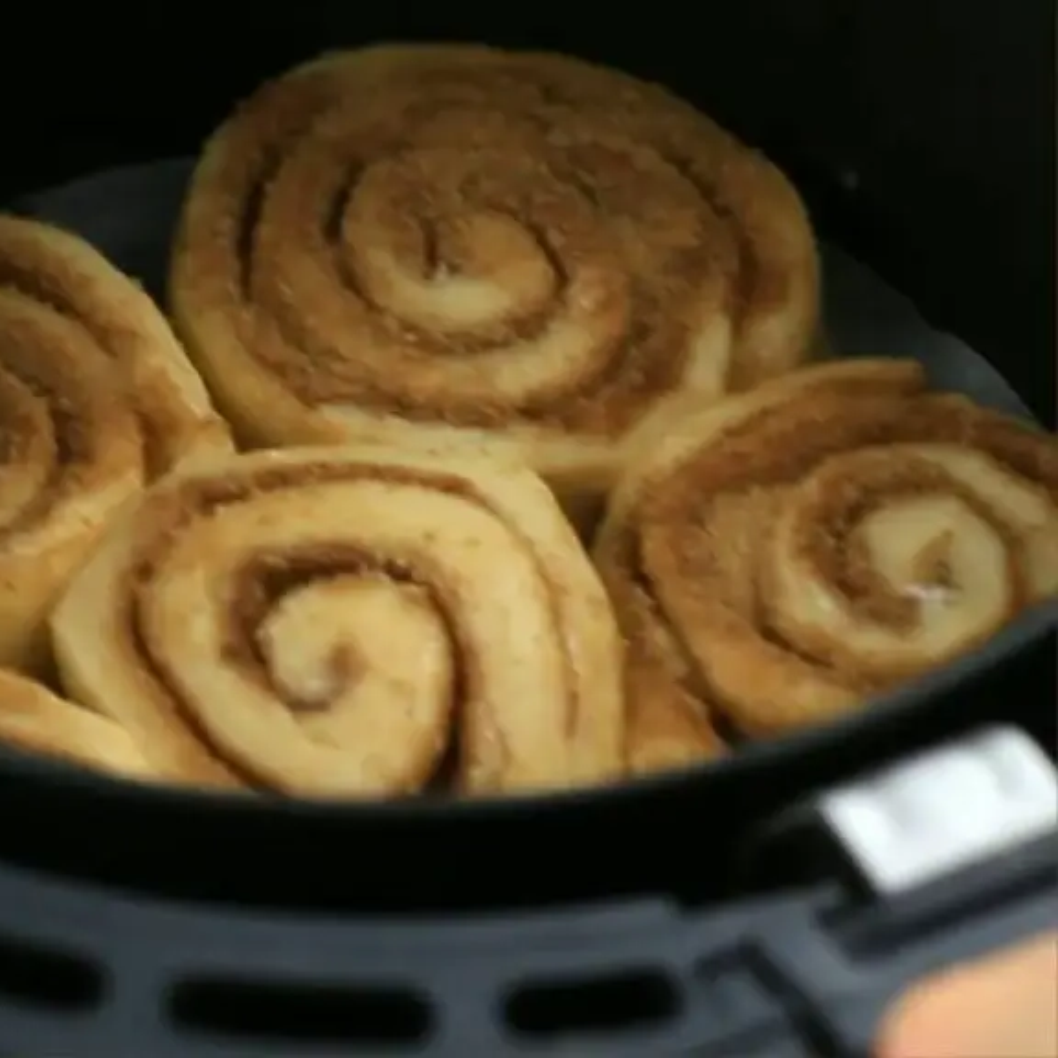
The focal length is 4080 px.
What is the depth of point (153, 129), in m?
0.54
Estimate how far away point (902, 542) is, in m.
0.48
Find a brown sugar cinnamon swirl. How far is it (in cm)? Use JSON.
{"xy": [485, 259], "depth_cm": 51.6}
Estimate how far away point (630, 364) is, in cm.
50.7
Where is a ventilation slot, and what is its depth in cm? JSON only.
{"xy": [302, 1012], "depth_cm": 37.3}
